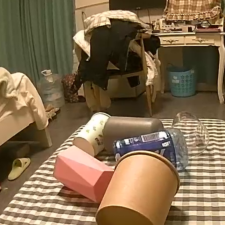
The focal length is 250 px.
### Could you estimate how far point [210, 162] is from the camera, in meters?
Approximately 0.401 m.

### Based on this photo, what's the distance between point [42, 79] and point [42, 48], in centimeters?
Just about 97.2 cm.

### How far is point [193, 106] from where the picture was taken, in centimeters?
About 232.9 cm.

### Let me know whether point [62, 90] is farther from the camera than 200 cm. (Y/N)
Y

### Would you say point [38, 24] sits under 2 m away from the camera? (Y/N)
N

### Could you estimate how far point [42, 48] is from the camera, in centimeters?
It's about 365.3 cm away.

